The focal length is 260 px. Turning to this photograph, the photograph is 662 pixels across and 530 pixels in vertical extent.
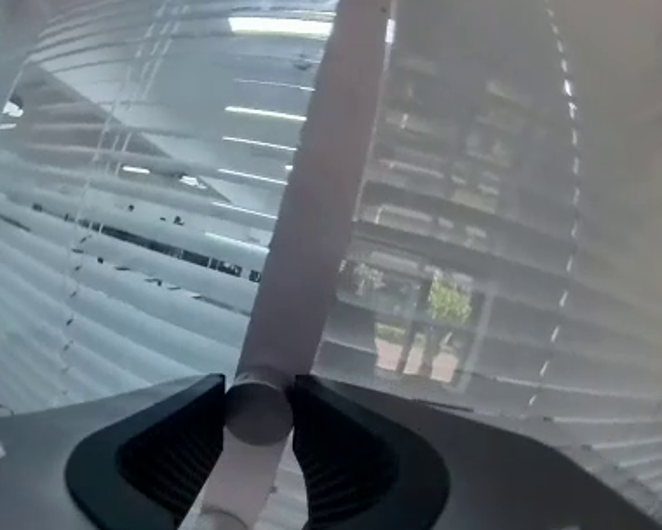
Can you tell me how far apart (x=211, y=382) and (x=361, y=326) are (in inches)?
3.24

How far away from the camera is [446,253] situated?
0.146 metres

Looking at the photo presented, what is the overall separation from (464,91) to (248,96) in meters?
0.138

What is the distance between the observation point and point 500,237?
0.148 metres

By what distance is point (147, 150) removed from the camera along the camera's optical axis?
0.138 metres

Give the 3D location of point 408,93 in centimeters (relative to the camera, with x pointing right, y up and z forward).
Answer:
(5.1, 10.3, 14.5)

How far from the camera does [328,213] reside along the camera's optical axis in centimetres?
10.8

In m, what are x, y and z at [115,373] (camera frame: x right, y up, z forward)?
(-0.143, -0.079, 0.134)

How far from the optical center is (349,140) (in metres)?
0.109

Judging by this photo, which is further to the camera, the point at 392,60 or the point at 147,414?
the point at 392,60

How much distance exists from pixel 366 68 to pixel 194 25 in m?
0.149

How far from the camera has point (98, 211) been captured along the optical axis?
13.5cm

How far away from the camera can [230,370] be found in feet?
0.456

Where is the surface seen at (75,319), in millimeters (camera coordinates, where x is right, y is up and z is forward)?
(-182, -43, 132)

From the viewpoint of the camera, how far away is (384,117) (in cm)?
14.4

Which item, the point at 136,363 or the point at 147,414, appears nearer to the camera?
the point at 147,414

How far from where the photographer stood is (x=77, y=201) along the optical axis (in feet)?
0.438

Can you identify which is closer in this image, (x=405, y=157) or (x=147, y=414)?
(x=147, y=414)

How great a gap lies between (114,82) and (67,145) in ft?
0.218

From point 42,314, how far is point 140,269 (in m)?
0.115
